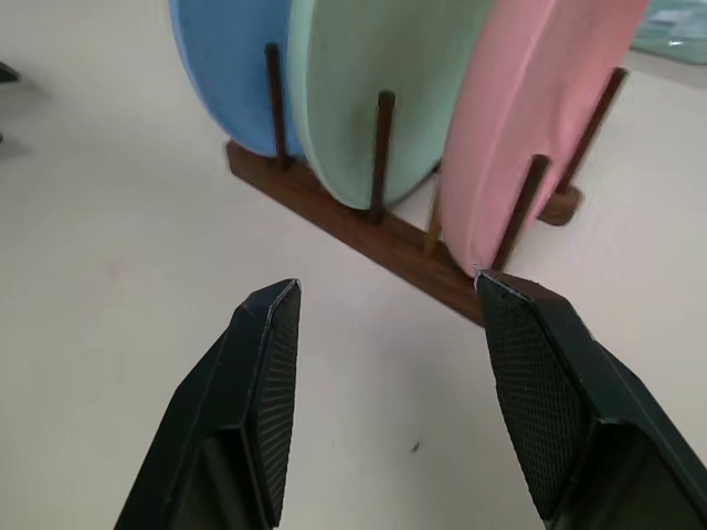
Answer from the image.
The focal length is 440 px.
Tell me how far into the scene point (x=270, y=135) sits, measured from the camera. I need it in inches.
10 in

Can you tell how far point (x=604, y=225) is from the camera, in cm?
27 cm

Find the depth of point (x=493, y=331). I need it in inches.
4 in

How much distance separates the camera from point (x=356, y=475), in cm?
17 cm

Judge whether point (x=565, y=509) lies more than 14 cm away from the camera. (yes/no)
no

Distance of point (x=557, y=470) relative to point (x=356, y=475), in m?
0.12 m

